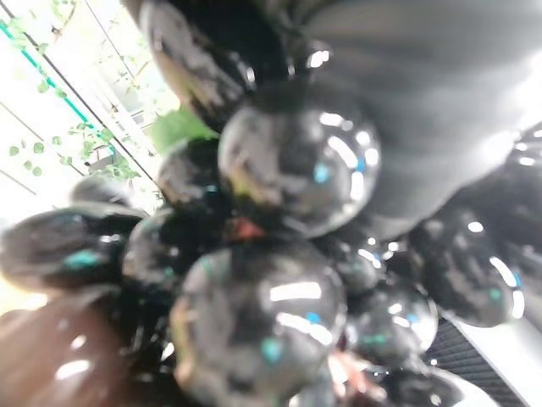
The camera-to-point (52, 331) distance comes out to 0.056 m.
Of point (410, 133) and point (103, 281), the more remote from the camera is point (103, 281).
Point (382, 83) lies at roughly 0.055 m from the camera.
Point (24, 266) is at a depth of 0.066 m.
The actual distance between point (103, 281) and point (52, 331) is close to 0.022 m.
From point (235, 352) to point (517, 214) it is 0.084 m.
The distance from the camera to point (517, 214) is 0.075 m.
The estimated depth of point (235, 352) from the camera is 0.055 m.
